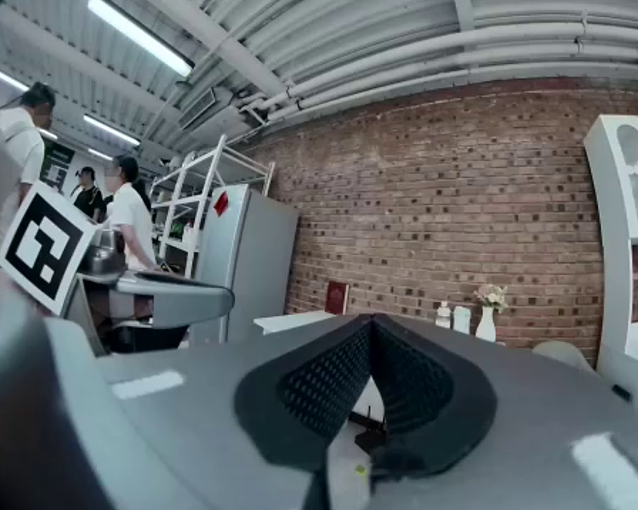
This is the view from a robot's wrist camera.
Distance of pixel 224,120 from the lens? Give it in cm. 248.3cm
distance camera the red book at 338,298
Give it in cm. 151.7cm
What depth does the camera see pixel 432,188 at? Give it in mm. 1192mm
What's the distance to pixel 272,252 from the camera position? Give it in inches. 65.9in
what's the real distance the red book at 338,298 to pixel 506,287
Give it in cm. 104.7cm
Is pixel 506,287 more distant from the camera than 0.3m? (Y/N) Y
